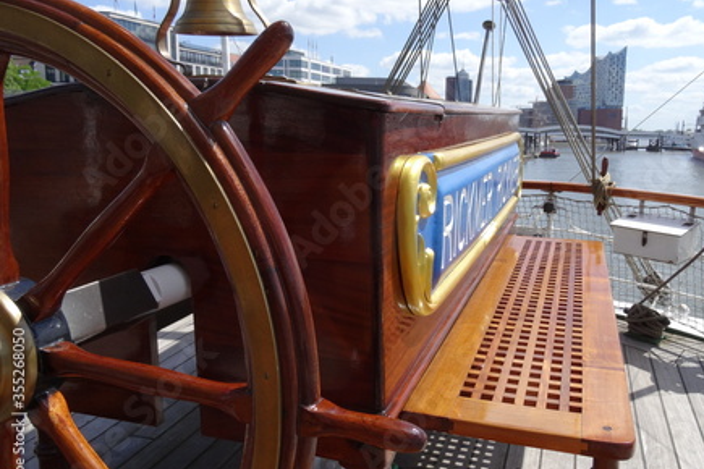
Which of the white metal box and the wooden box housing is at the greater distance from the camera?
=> white metal box
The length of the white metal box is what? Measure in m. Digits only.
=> 0.36
